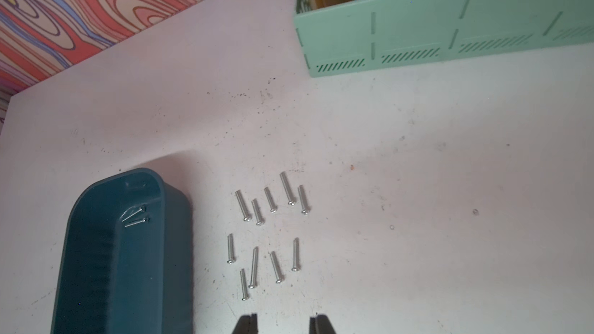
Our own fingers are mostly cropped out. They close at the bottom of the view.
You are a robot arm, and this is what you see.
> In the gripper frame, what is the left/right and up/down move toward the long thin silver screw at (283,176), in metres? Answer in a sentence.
In the gripper's own frame, pointing the fingers straight at the long thin silver screw at (283,176) calls for a shift of 0.011 m to the left and 0.035 m down.
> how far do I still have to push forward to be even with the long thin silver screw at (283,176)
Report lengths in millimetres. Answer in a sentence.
Moving straight along its axis, the tool tip reaches the level of the long thin silver screw at (283,176) after 225 mm.
